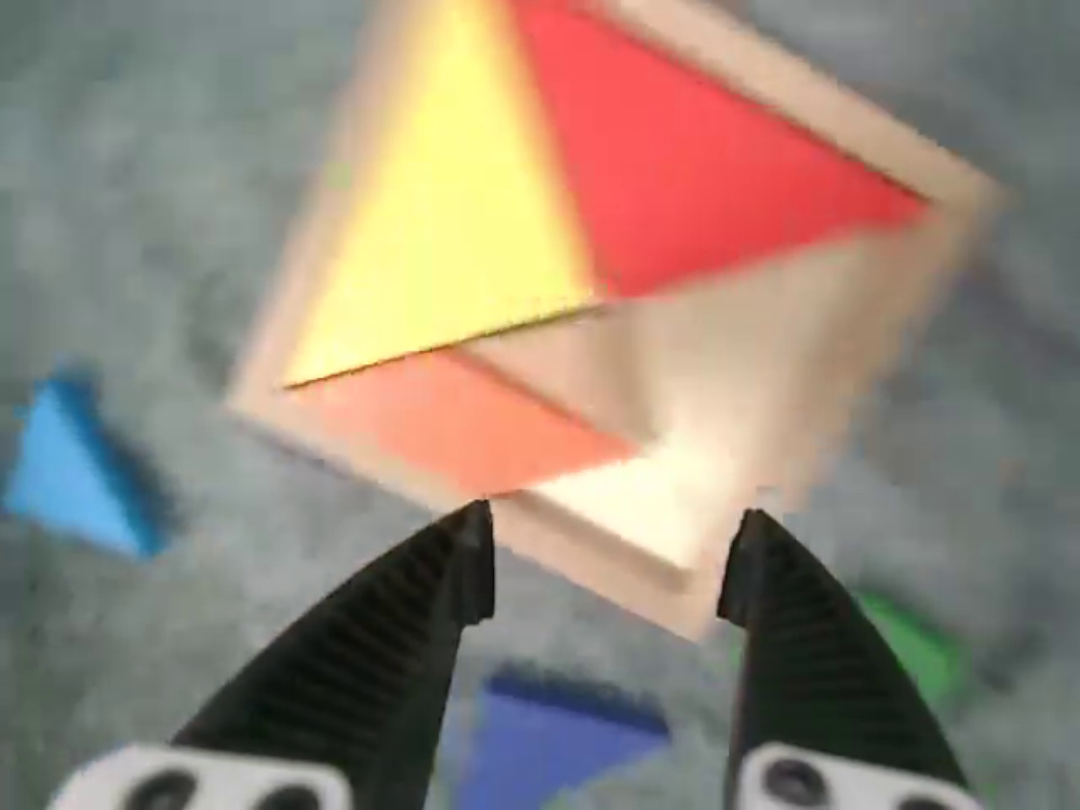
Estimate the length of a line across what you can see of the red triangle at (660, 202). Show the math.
Physical span ~ 4.6 cm
Opposite edges: (609, 294), (725, 88)
Apparent span = sqrt((725 - 609)**2 + (294 - 88)**2) = 236 px
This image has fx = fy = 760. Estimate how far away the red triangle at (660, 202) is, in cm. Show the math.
Distance = focal length * physical span / apparent span = 760 * 4.6 / 236 = 14.8 cm
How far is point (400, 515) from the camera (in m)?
0.189
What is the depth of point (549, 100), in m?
0.154
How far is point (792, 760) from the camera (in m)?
0.074
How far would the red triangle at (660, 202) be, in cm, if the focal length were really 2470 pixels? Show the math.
Distance = focal length * physical span / apparent span = 2470 * 4.6 / 236 = 48.1 cm
